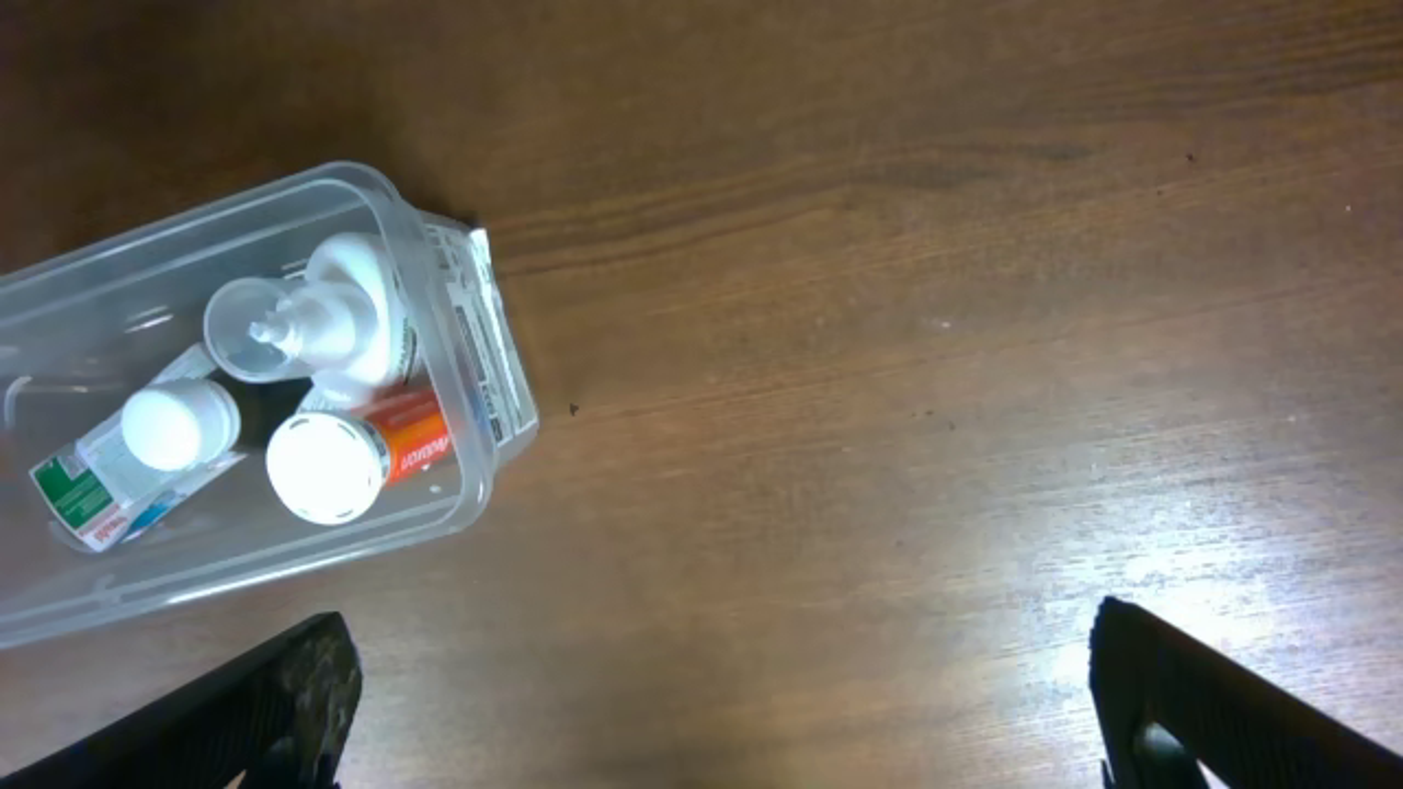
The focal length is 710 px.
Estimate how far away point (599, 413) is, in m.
0.342
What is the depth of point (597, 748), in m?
0.371
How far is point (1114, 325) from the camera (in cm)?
30.9
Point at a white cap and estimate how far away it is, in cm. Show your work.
Pixel: (183, 413)
Edge pixels: (170, 382), (191, 465)
Size in pixels = √((191 - 170)² + (465 - 382)²) = 86 px
True size ≈ 2.9 cm
Distance = focal length · true size / size in pixels = 710 · 2.9 / 86 = 23.9 cm
